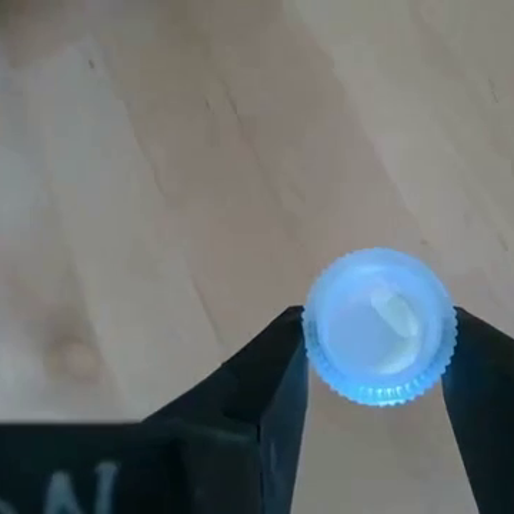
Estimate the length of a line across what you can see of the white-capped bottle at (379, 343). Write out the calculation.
Actual size ≈ 3.1 cm
Opposite edges: (379, 249), (379, 406)
Size in the image = 406 - 249 = 157 px
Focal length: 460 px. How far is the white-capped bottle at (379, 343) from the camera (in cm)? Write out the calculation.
Distance = focal length * actual size / size in the image = 460 * 3.1 / 157 = 9.1 cm
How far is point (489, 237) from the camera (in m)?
0.18
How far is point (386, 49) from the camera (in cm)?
20.8
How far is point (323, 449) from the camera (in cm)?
17.1
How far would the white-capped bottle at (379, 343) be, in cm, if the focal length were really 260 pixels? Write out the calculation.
Distance = focal length * actual size / size in the image = 260 * 3.1 / 157 = 5.1 cm
